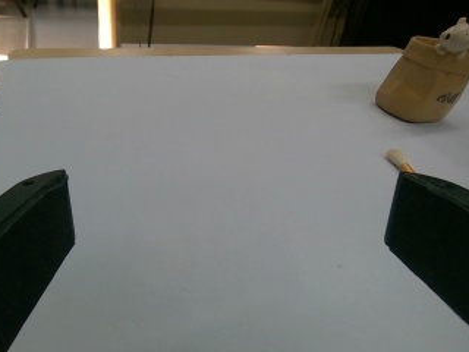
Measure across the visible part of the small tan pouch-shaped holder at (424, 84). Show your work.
True size ≈ 7.4 cm
Edge pixels: (401, 60), (459, 97)
Size in the image = √((459 − 401)² + (97 − 60)²) = 69 px
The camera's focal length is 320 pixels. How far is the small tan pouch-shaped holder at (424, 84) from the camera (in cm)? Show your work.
Depth = focal length × true size ÷ size in the image = 320 × 7.4 ÷ 69 = 34.3 cm
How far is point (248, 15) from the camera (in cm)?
168.8
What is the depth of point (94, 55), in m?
0.448
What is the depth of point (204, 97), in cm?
34.3
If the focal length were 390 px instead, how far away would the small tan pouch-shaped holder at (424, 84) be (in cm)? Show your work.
Depth = focal length × true size ÷ size in the image = 390 × 7.4 ÷ 69 = 41.8 cm
